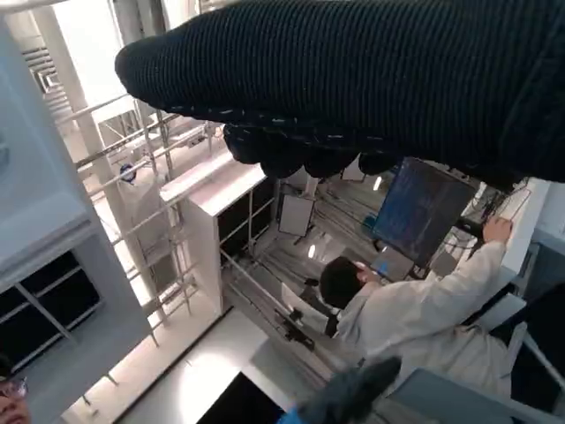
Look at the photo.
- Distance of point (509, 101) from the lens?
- Around 2.0 inches.
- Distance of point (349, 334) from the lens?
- Around 45.3 inches.
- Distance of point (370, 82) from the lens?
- Around 2.3 inches.
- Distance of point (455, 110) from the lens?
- Around 2.2 inches.
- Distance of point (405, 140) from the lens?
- Around 2.4 inches.
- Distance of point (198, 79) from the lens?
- Around 2.9 inches.
